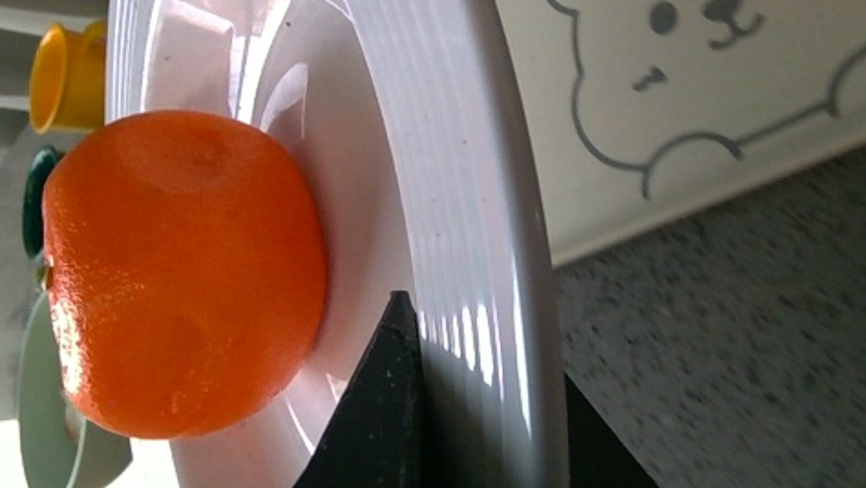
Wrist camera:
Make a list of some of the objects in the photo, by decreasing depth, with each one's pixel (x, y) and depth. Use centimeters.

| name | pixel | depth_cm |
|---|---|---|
| yellow mug | [66, 83] | 46.6 |
| orange fruit | [185, 253] | 14.3 |

